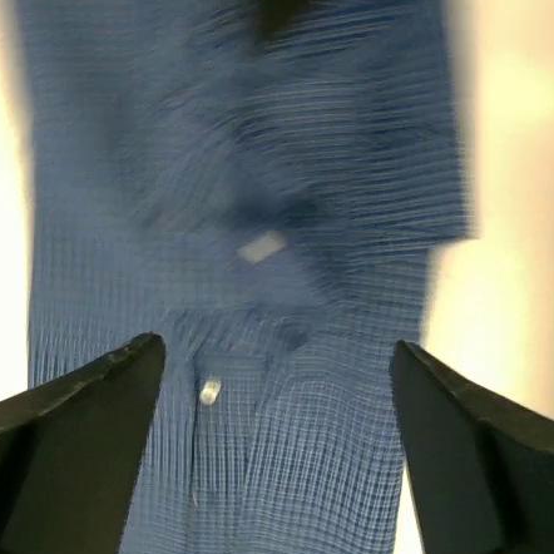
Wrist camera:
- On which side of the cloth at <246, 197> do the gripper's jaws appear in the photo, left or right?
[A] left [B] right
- [B]
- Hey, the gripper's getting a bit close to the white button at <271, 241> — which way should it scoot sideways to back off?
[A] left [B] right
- [B]
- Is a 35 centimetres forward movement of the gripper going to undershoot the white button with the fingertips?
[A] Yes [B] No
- [B]
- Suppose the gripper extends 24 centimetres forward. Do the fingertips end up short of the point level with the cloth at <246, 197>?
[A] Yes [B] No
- [B]
